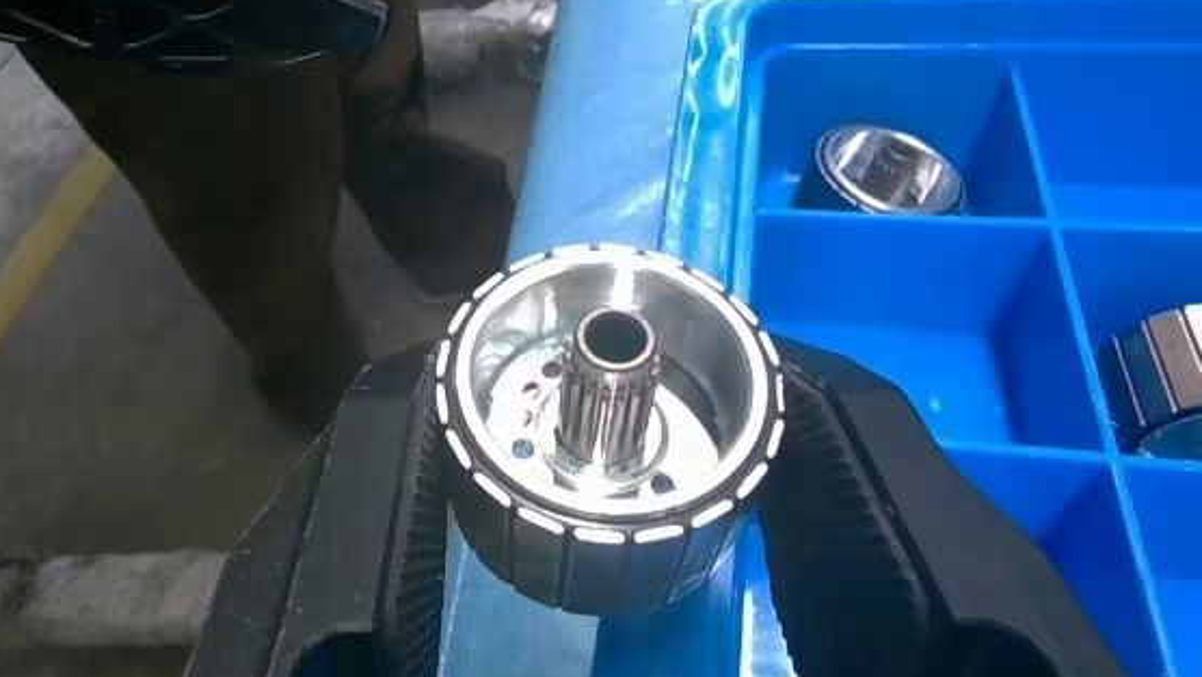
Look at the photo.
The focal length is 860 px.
Input: Give your best guess for how wide the roller is.
Output: Looks like 33mm.
Input: Estimate the distance between the camera and the roller.
Output: Looks like 83mm.
